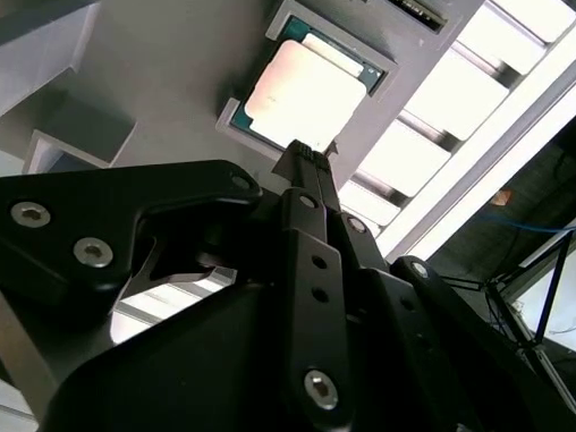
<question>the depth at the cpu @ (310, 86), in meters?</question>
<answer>approximately 0.191 meters</answer>
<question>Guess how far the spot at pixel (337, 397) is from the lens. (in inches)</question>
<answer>approximately 2.7 inches</answer>
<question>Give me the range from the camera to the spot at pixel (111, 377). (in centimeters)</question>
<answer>approximately 6.1 centimeters</answer>
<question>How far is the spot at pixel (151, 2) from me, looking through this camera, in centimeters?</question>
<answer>approximately 18.3 centimeters</answer>
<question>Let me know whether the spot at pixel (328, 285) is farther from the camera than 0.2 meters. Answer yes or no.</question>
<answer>no</answer>
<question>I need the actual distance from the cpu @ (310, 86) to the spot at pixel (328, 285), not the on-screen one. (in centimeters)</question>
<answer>approximately 12.1 centimeters</answer>
